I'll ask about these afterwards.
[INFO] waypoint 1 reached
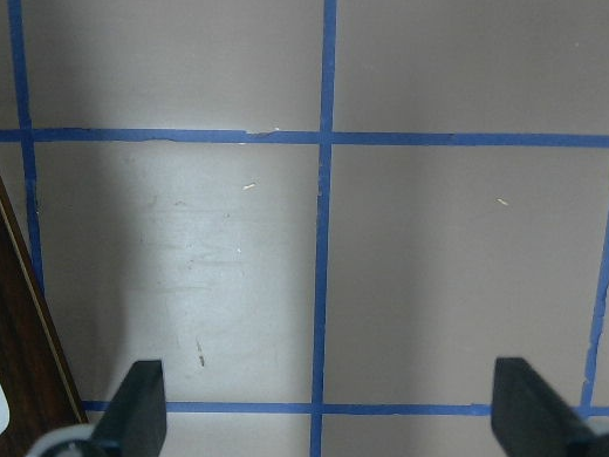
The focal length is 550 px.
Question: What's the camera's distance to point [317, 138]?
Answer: 43.3 cm

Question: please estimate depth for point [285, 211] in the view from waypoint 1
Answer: 44.4 cm

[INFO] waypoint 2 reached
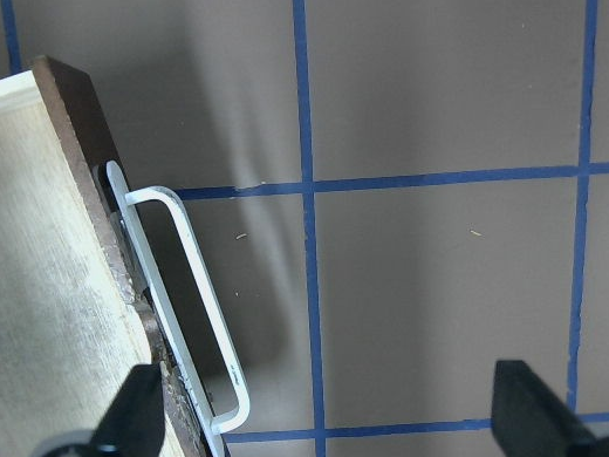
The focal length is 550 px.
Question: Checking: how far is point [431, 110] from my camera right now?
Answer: 46.3 cm

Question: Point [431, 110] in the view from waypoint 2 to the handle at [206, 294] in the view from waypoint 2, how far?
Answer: 25.2 cm

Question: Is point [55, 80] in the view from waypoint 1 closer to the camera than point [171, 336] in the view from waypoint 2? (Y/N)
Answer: N

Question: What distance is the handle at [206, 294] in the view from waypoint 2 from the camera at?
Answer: 33.4 cm

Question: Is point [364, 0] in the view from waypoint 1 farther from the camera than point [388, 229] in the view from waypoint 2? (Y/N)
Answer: N

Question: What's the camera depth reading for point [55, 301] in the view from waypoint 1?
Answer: 45.1 cm

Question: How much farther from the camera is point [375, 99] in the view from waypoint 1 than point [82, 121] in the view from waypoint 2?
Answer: 12.4 cm

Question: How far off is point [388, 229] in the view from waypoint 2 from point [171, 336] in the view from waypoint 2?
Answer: 22.8 cm

